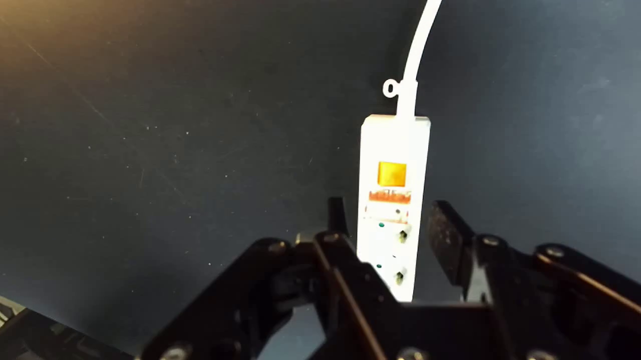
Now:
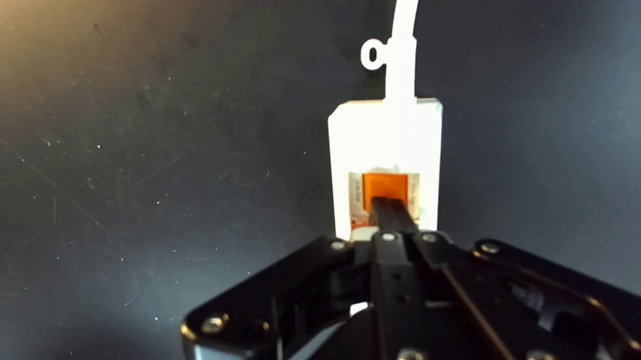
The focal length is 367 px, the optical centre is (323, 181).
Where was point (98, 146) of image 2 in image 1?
[187, 132]
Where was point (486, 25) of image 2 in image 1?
[462, 78]
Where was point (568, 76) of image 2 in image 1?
[508, 113]
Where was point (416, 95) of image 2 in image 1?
[416, 114]
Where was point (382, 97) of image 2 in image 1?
[394, 114]
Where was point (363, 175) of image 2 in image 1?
[380, 162]
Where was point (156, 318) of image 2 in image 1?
[209, 263]
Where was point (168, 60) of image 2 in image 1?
[250, 78]
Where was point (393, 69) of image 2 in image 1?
[402, 99]
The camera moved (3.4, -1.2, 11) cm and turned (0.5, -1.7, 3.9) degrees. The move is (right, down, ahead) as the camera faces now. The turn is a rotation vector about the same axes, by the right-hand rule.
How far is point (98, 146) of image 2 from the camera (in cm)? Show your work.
Same point in image 1: (187, 132)
Lens distortion: small
Without the rotation = (187, 132) rotated by (-0.5, 1.7, -3.9) degrees = (197, 145)
Parallax in x = 197 − 98 = 99 px
Pixels from centre = 197 − 323 = -126 px
Depth = (focal length × move right − pixels from centre × move ahead) / parallax = (367 × 3.4 − (-126) × 11) / 99 = (1247.8 − (-1386)) / 99 = 2633.8 / 99 = 26.6 cm
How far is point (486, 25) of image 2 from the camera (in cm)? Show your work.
Same point in image 1: (462, 78)
Lens distortion: small
Without the rotation = (462, 78) rotated by (-0.5, 1.7, -3.9) degrees = (467, 71)
Parallax in y = 71 − 25 = 46 px
Pixels from centre = 71 − 181 = -110 px
Depth = (focal length × move down − pixels from centre × move ahead) / parallax = (367 × (-1.2) − (-110) × 11) / 46 = (-440.4 − (-1210)) / 46 = 769.6 / 46 = 16.7 cm
